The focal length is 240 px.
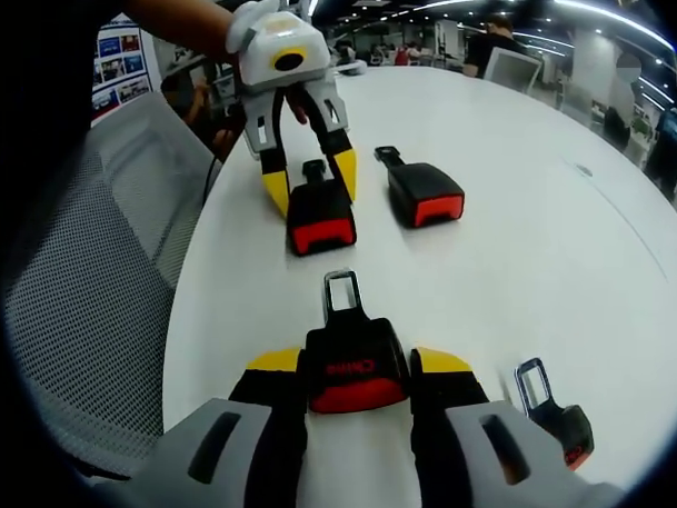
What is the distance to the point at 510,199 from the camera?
0.191 meters

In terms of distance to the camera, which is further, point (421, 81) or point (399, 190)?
point (421, 81)

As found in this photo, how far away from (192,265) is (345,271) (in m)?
0.149

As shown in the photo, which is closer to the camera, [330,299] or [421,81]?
[330,299]

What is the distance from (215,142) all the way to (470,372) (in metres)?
1.749

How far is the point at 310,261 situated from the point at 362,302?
2.10 inches

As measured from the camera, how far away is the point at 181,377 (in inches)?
4.79

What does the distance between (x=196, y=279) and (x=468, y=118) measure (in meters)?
0.528

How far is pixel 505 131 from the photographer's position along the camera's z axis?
1.056 feet

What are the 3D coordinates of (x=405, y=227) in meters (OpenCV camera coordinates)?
(0.054, -0.022, 0.186)

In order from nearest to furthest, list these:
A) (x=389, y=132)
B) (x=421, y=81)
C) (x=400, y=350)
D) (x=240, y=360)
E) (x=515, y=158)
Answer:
(x=400, y=350) < (x=240, y=360) < (x=515, y=158) < (x=389, y=132) < (x=421, y=81)

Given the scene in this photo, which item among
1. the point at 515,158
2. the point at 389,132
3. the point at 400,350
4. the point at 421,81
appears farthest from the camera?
the point at 421,81

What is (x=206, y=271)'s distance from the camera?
18.6cm

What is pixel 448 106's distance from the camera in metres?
0.430

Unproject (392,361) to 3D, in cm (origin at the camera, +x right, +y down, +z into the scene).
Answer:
(2.4, 4.9, 9.6)

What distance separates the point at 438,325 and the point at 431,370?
0.160ft

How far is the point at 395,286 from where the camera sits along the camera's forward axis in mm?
151

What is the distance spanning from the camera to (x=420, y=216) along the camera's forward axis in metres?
0.170

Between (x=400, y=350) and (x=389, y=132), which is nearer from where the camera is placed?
(x=400, y=350)

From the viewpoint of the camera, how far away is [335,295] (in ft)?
0.502

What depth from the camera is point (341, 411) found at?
0.091 meters

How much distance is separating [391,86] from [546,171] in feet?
2.017

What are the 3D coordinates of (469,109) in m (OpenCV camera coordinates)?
(0.304, -0.341, 0.412)
